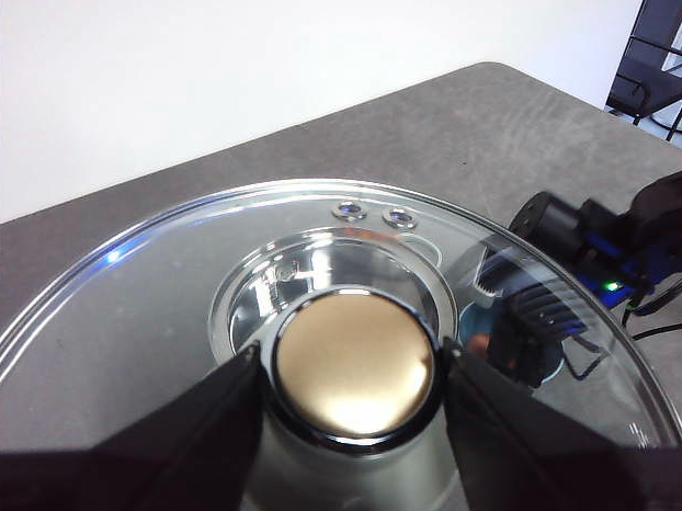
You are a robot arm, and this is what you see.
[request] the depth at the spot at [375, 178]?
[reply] About 34.2 inches.
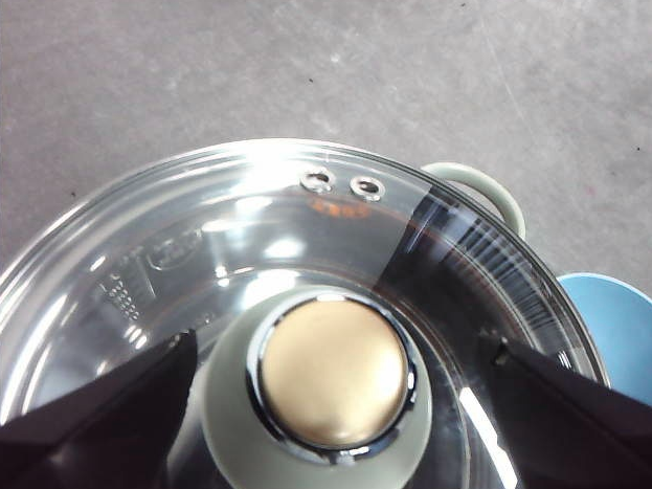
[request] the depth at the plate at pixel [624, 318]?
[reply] About 12.6 inches.
